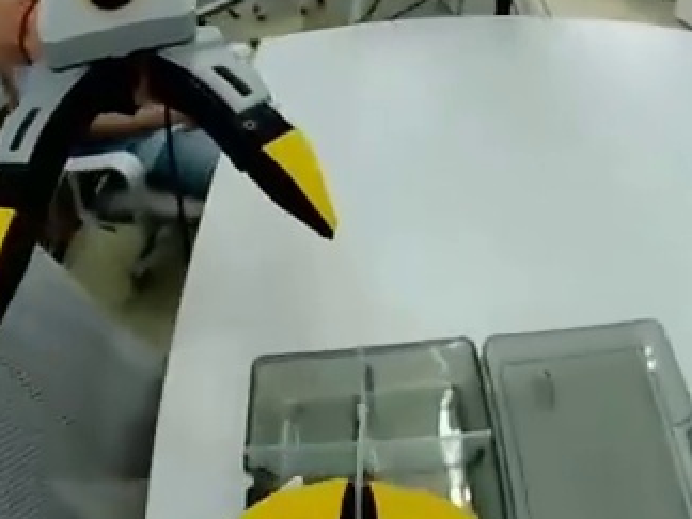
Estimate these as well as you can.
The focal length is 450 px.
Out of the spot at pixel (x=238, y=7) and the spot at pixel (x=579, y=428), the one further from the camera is the spot at pixel (x=238, y=7).
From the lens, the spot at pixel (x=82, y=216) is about 1101 millimeters away.
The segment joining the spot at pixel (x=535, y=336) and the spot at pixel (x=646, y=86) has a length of 462 millimeters.
